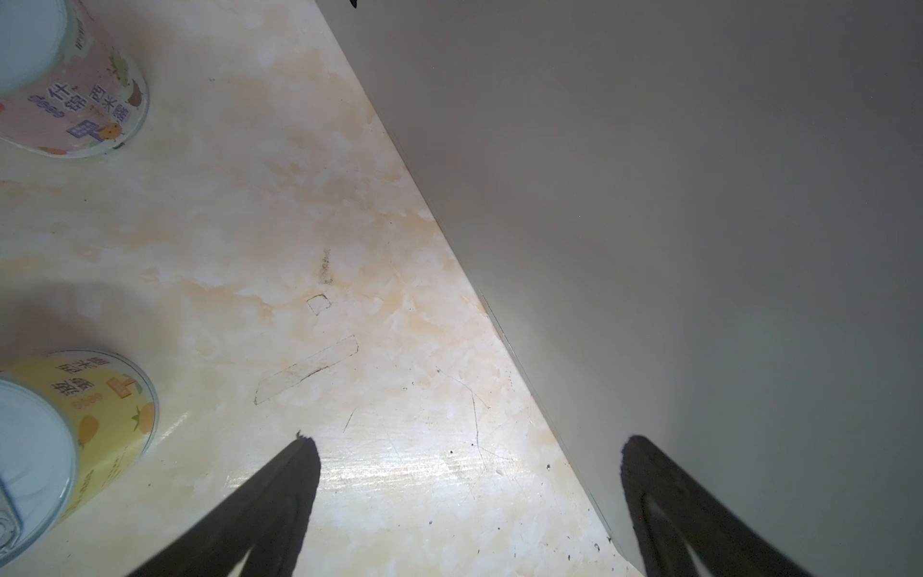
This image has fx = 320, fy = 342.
Which way is the yellow can at [100, 415] from the gripper, left or right?
[A] right
[B] left
B
How distant is the pink can at [84, 100] from the gripper fingertips?
[A] 37.4cm
[B] 23.6cm
B
Looking down the gripper's axis, how far ahead of the tips is the yellow can at [100, 415]?
[A] 4.6cm
[B] 7.0cm
A
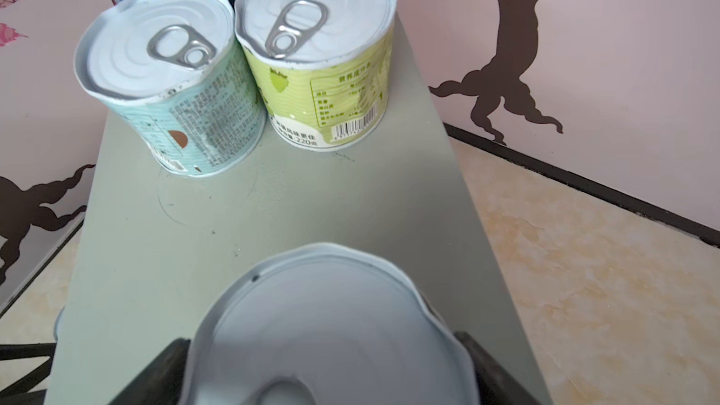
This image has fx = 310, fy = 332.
Which way is the short cans at [161, 51] from the gripper, left or right?
[A] right
[B] left
B
Looking down the gripper's axis, how far ahead of the tips is the short cans at [161, 51]?
[A] 9.0cm
[B] 4.5cm
A
